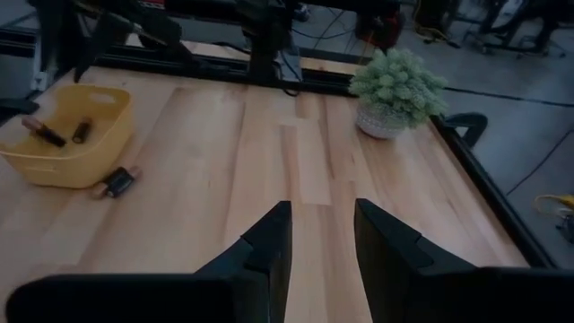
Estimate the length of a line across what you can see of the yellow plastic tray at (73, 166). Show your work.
Physical span ≈ 16.1 cm
Edges: (29, 181), (125, 91)
Apparent span = √((125 - 29)² + (181 - 91)²) = 132 px
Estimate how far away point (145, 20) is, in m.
0.323
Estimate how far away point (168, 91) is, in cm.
54.0
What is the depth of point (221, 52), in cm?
68.0
